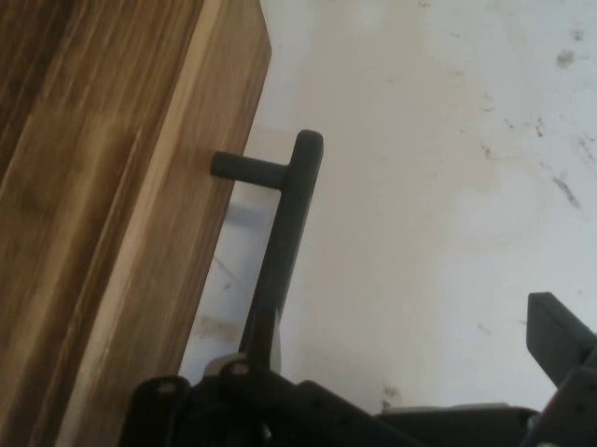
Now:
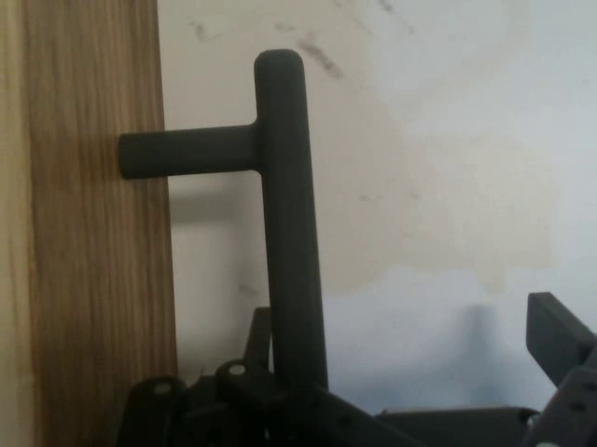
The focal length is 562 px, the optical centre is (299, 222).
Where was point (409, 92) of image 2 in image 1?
out of view
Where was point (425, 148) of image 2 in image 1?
out of view
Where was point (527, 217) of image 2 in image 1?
out of view
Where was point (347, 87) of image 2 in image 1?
[580, 210]
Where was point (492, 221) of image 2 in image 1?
out of view
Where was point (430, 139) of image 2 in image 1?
out of view
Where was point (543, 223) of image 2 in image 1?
out of view
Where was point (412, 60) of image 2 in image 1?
out of view
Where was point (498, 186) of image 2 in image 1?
out of view
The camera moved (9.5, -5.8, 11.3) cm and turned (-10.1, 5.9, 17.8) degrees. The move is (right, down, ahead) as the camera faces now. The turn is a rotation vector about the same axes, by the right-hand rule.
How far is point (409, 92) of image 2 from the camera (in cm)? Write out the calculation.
In image 1: out of view, so can't triangulate
Depth ≈ 23.7 cm
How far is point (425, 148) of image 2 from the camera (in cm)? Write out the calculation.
In image 1: out of view, so can't triangulate
Depth ≈ 23.5 cm
